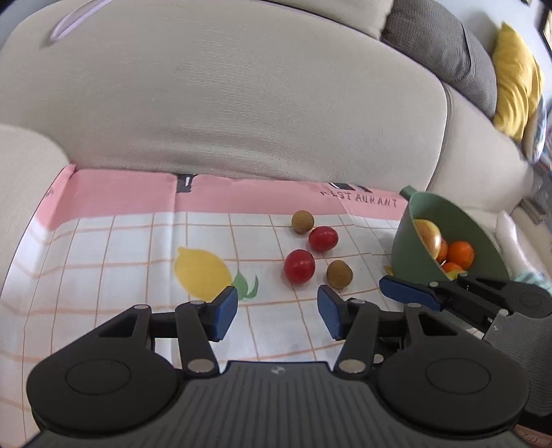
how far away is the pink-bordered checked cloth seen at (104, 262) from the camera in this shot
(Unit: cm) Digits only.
20.4

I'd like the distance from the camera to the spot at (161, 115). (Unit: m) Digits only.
0.306

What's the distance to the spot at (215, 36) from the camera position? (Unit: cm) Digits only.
27.7

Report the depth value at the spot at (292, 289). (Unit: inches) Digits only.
9.3

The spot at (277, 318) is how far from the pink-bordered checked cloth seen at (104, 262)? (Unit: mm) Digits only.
171

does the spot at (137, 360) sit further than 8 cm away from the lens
No

